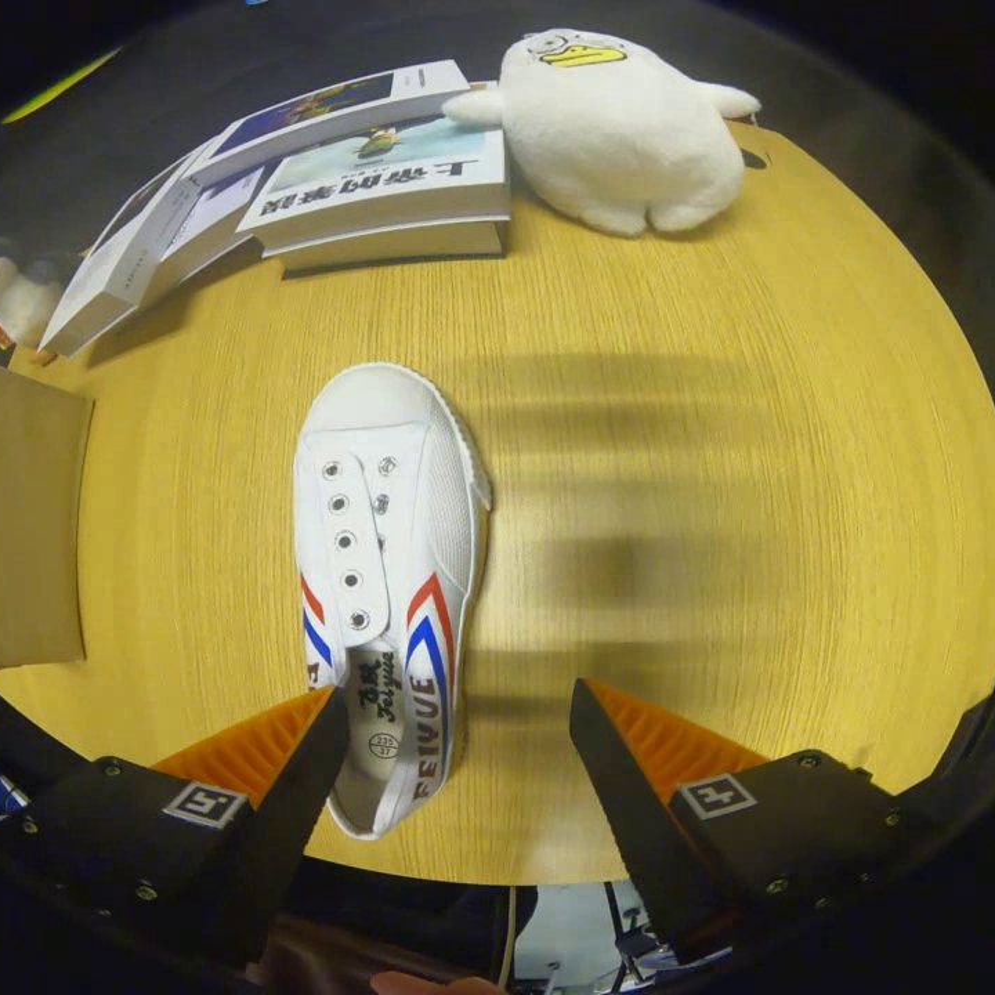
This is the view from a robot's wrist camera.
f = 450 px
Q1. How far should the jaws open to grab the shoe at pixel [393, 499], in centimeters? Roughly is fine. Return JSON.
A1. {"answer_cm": 7}

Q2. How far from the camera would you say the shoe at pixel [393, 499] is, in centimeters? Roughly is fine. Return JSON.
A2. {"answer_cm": 18}

